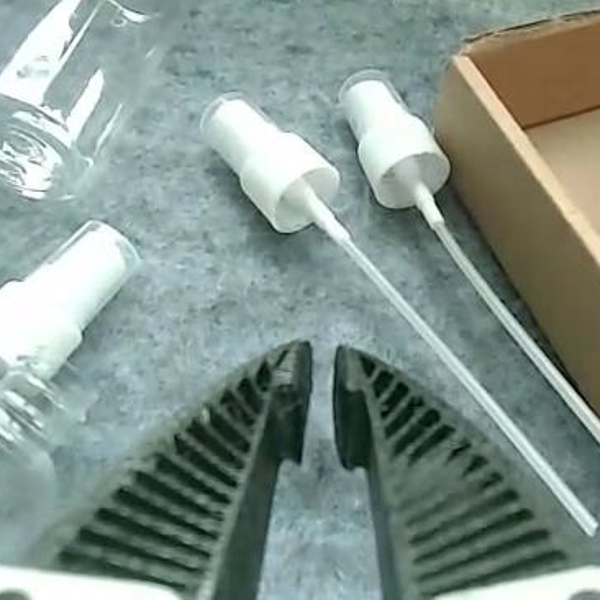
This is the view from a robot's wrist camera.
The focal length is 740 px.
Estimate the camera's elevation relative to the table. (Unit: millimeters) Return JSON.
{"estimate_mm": 173}
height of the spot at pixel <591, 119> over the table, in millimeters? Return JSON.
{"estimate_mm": 0}
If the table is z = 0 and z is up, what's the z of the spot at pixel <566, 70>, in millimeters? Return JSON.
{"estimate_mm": 23}
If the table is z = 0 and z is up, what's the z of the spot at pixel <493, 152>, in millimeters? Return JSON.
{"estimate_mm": 33}
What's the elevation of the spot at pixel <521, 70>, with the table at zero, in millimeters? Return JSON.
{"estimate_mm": 28}
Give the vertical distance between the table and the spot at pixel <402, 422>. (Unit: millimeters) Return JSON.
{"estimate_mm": 70}
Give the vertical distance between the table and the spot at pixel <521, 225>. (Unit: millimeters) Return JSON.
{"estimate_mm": 25}
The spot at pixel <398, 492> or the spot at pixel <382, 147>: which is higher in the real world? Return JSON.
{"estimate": "spot at pixel <398, 492>"}
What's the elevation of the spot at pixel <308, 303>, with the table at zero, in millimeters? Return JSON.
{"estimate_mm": 0}
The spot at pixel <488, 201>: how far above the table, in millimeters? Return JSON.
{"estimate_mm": 18}
